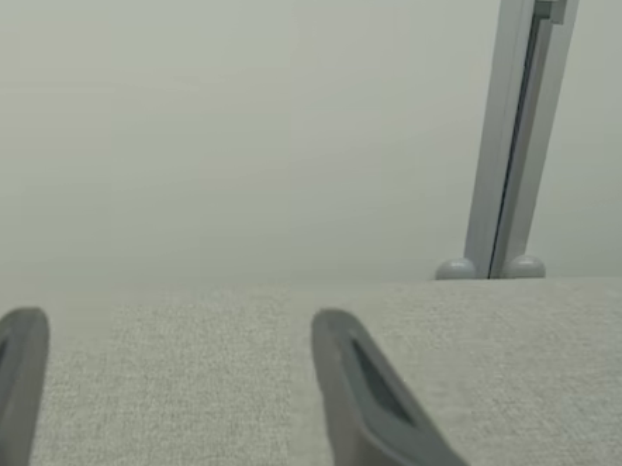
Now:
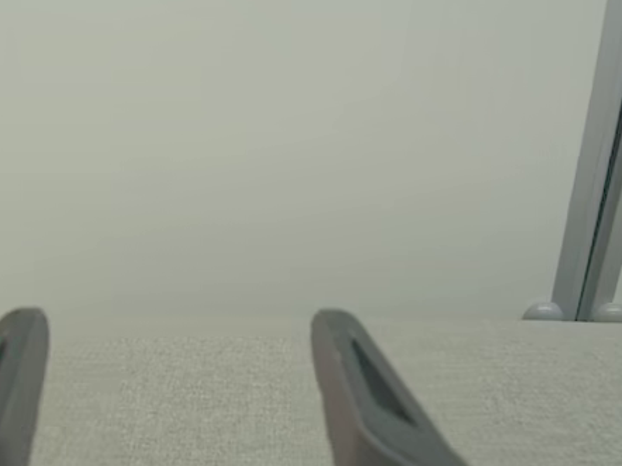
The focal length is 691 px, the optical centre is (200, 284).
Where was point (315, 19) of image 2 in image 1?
out of view
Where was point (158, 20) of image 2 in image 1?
out of view
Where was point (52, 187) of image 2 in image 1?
out of view
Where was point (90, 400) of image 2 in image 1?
out of view
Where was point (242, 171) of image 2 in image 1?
[137, 132]
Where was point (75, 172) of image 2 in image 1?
out of view
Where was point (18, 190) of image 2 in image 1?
out of view
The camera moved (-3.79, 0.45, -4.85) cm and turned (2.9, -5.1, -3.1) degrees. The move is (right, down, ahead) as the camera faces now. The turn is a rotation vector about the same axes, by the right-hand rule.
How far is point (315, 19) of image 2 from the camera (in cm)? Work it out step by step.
Same point in image 1: out of view, so can't triangulate
Depth ≈ 64.2 cm
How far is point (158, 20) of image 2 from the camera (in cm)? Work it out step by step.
Same point in image 1: out of view, so can't triangulate
Depth ≈ 66.3 cm
